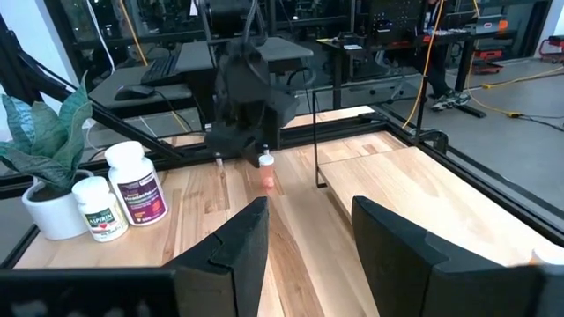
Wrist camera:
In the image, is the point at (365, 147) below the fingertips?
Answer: no
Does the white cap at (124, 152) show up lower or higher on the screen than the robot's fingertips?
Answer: higher
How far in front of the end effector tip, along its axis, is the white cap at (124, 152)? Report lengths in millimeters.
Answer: ~300 mm
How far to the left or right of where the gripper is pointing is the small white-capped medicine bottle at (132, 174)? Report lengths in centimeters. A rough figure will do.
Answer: left 24 cm
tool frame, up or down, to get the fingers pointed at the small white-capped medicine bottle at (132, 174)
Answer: down
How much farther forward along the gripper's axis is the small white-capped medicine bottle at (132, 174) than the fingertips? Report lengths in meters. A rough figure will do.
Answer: ~0.29 m
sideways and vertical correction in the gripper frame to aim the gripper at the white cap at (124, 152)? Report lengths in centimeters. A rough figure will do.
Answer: left 25 cm and down 8 cm
